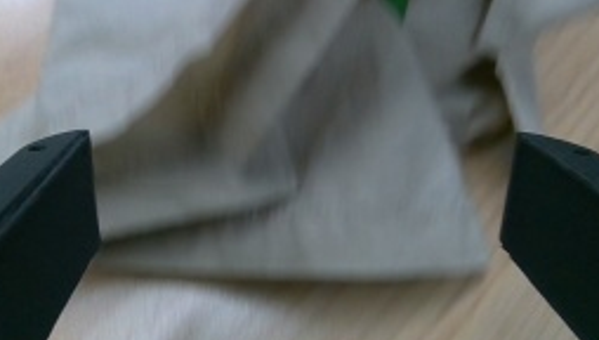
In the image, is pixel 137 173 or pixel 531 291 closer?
pixel 137 173

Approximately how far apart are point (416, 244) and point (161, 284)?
0.076m

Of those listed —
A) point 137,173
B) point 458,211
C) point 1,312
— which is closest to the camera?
point 1,312

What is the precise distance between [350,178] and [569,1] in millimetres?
78

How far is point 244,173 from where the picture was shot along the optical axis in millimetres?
142

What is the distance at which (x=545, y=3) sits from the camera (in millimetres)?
143

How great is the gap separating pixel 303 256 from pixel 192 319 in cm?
3.7

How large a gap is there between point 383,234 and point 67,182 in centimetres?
9.7

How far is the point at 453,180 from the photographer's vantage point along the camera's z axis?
0.508 ft

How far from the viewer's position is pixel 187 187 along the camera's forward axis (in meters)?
0.142

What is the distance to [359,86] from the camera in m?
0.147

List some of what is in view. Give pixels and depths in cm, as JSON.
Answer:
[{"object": "cloth", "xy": [288, 69], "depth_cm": 12.7}]

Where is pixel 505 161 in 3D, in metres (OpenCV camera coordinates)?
(0.070, -0.003, 0.181)

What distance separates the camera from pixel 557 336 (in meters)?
0.155

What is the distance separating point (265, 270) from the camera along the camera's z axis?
153mm

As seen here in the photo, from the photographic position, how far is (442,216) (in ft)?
0.510

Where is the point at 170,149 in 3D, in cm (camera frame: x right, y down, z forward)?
(-3.6, -0.6, 14.0)

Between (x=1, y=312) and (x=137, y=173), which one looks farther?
(x=137, y=173)
